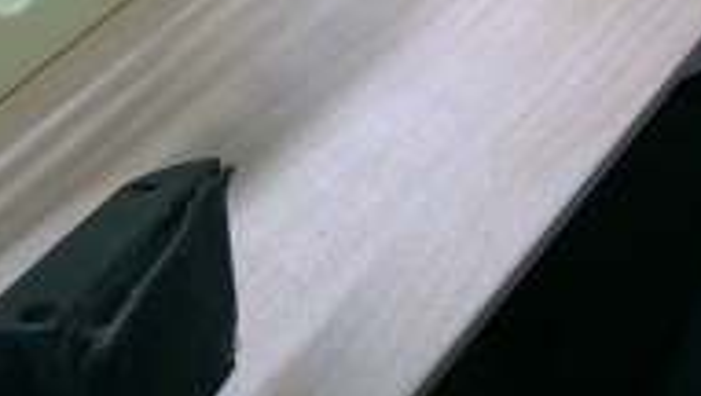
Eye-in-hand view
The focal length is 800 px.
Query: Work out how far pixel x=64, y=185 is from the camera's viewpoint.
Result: 14.1 cm
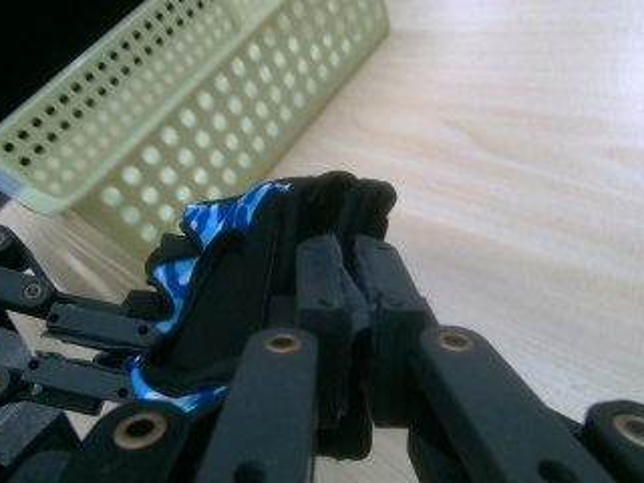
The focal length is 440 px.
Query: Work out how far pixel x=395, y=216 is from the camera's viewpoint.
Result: 23.0 cm
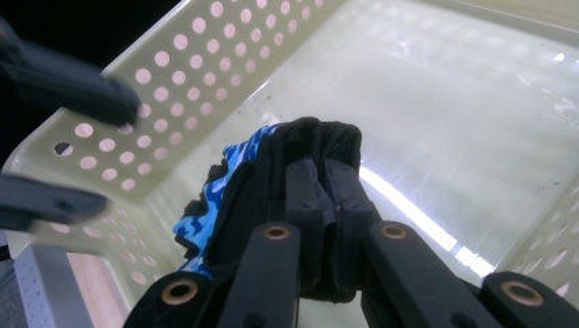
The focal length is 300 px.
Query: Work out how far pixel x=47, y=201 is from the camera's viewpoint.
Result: 8.9 cm
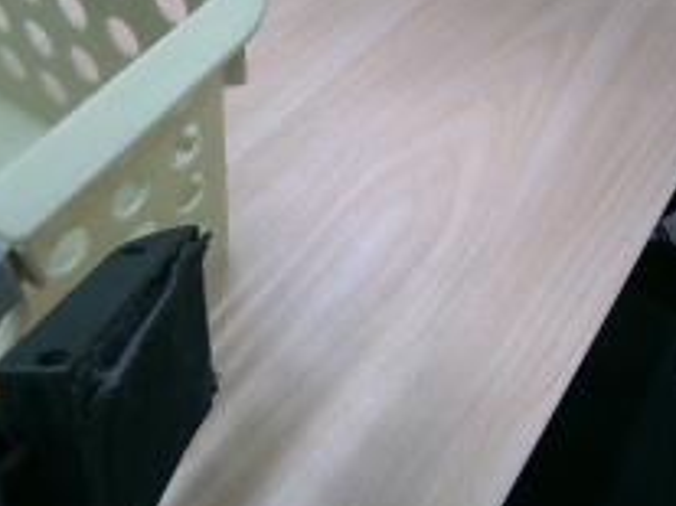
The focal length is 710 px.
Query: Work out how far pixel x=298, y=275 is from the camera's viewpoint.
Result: 18.7 cm
